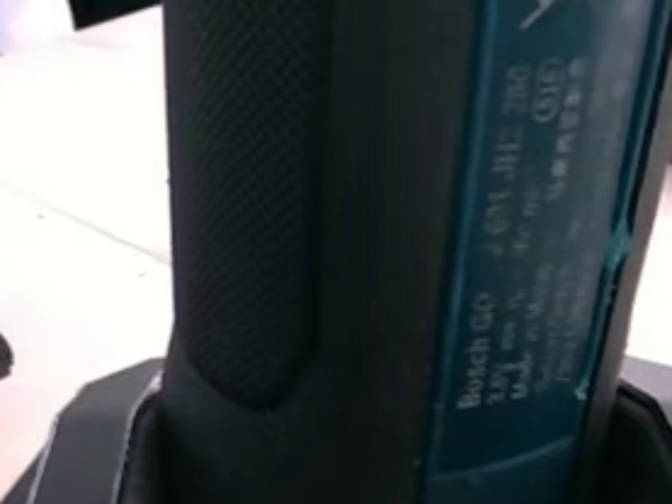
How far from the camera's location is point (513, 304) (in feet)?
0.208

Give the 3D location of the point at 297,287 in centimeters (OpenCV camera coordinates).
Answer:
(-0.3, 0.2, 6.4)

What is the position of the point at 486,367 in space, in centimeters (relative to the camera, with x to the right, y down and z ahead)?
(1.0, 0.8, 6.4)

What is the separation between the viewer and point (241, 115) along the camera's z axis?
6.3 centimetres

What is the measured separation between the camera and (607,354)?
7.1 centimetres

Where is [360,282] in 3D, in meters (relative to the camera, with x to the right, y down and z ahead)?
(0.001, 0.002, 0.062)

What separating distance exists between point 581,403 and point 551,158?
0.064ft

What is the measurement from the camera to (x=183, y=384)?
0.073 meters

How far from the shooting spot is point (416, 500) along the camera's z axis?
0.220ft

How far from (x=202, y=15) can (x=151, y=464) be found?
0.117 ft

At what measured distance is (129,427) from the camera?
74mm

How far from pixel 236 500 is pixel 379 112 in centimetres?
3.2

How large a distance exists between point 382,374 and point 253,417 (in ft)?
0.036

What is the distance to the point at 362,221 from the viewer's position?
0.061 meters

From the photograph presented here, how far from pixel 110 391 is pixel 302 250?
0.027 meters

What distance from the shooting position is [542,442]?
69 millimetres

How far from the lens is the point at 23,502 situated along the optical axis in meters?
0.066
